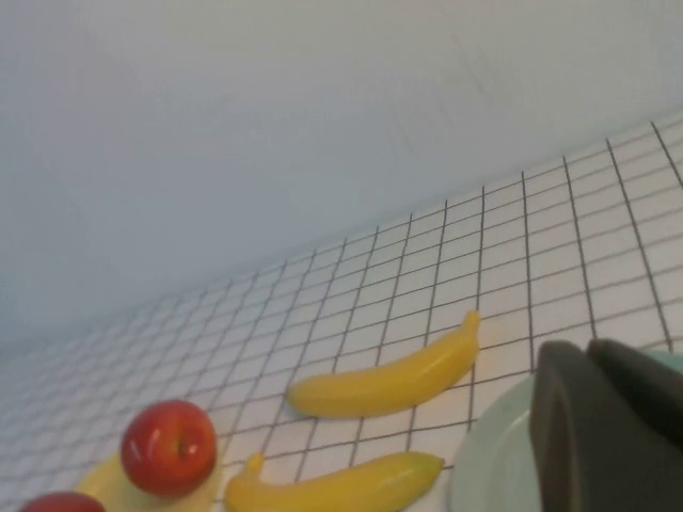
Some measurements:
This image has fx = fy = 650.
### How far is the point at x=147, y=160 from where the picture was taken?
88.7 centimetres

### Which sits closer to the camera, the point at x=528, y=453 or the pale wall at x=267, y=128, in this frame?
the point at x=528, y=453

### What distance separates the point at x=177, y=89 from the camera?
82.1 centimetres

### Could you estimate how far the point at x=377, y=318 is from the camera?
68.6 centimetres

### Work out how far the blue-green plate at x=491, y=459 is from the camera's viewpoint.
45.3 centimetres

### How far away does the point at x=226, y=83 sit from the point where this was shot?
80.7 centimetres

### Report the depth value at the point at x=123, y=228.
95.7 centimetres

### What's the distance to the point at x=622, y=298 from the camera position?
53.3 centimetres

